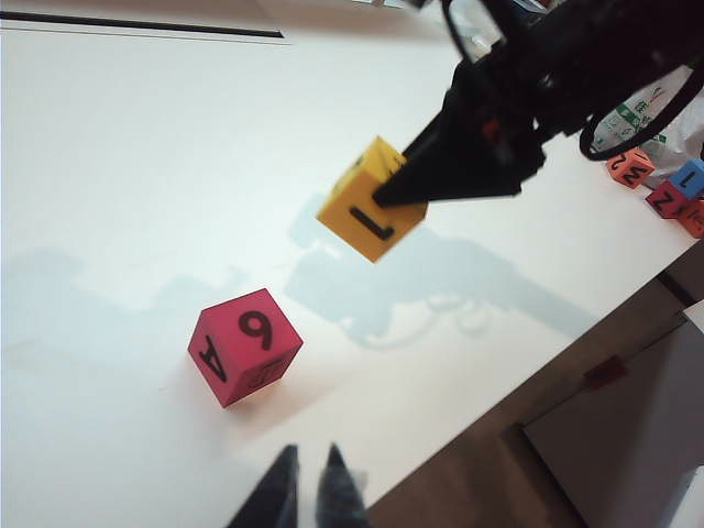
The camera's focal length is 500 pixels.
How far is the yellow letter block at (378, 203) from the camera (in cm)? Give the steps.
True span ≈ 5.2 cm
Edge pixels: (345, 174), (408, 230)
Apparent span = √((408 - 345)² + (230 - 174)²) = 84 px
Distance from the camera = focal length · true span / apparent span = 500 · 5.2 / 84 = 31.0 cm
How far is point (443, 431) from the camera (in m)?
0.403
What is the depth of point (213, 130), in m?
0.519
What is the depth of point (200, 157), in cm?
48.5
